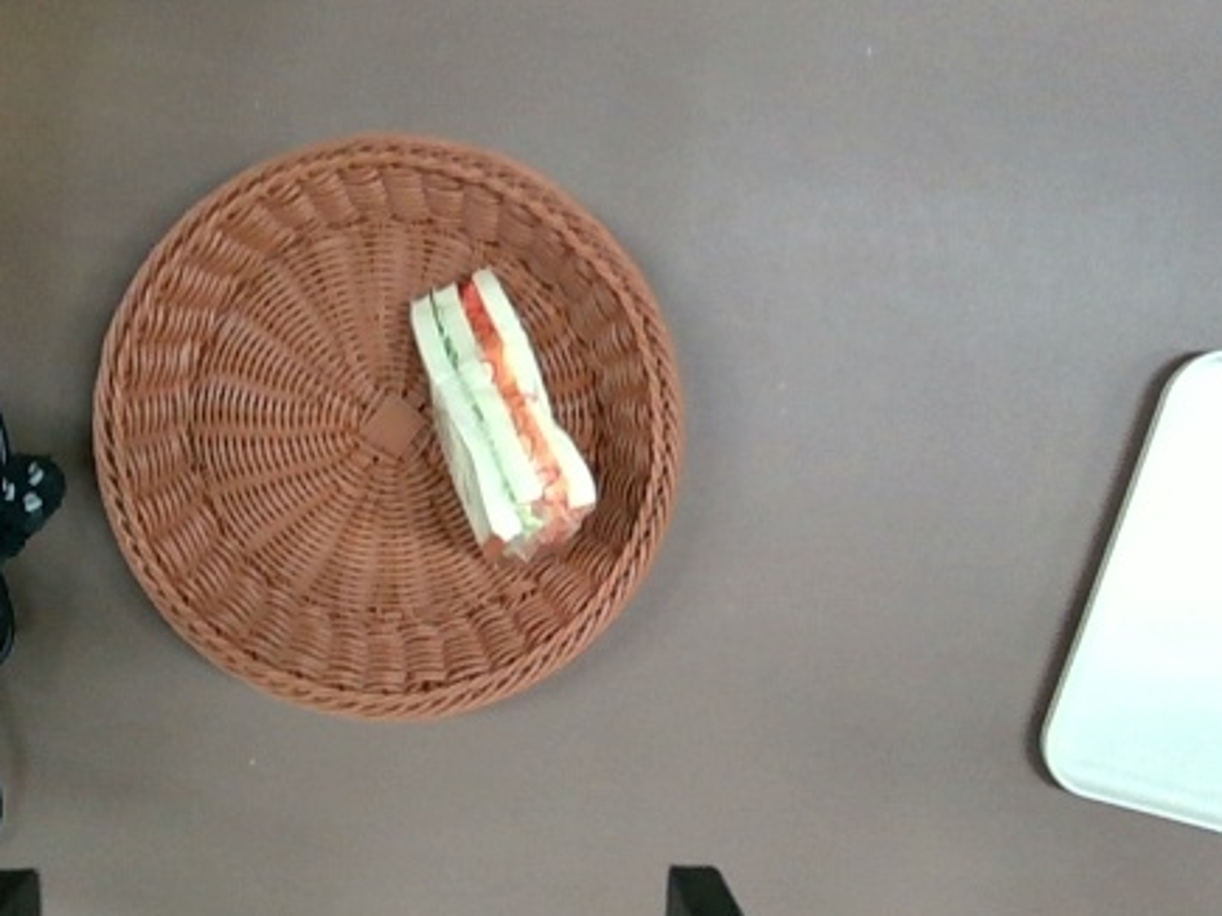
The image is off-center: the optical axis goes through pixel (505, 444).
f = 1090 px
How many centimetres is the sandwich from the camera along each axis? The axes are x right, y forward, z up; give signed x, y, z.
(-0.3, 52.7, 1.3)

